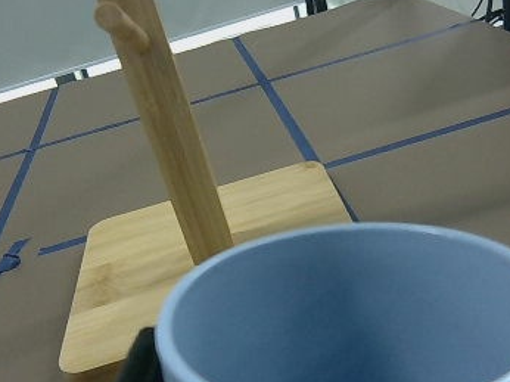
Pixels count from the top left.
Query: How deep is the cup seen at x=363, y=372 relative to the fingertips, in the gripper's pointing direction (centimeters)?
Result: 0.6 cm.
